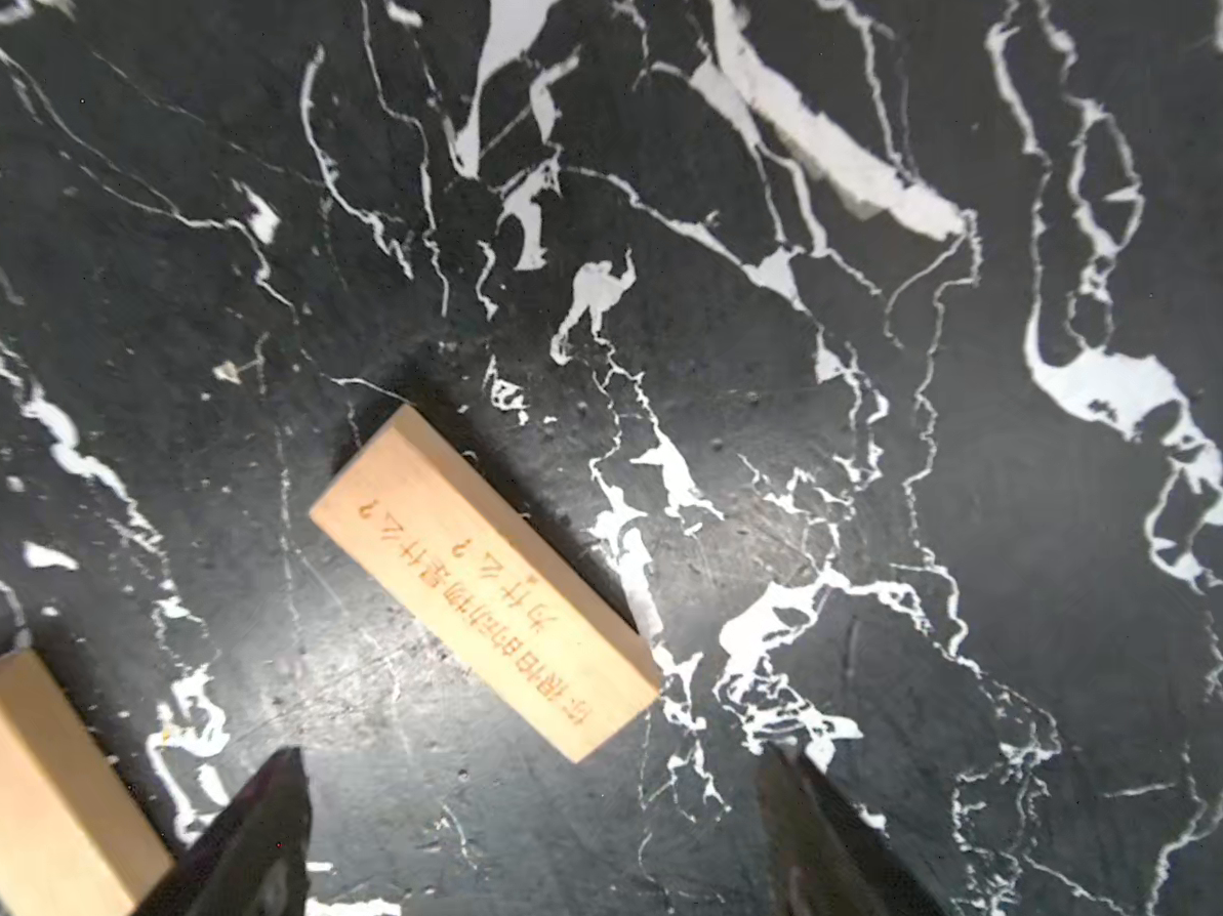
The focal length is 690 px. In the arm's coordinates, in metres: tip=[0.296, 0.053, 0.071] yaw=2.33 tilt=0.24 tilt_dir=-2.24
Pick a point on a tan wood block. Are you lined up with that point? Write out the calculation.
Tan wood block: pixel (410, 508)
Spot straight below the gripper: (555, 615)
Error right in the image ~ -0.027 m
Error up in the image ~ 0.021 m
Image right, in the arm's axes = (cos(yaw), sin(yaw)) = (cos(2.33), sin(2.33)) = (-0.688, 0.725)
Image up, in the arm's axes = (-sin(yaw), cos(yaw)) = (-0.725, -0.688)
Move = error right * image right + error up * image up = -0.027 * (-0.688, 0.725) + 0.021 * (-0.725, -0.688) = (0.003, -0.034) m
Goal = tip + move = (0.296, 0.053) + (0.003, -0.034) = (0.299, 0.019) m
Length of the move = sqrt(0.003**2 + (-0.034)**2) = 0.034 m
Lined up (within 0.02 m)? 0.034 >= 0.02, so no
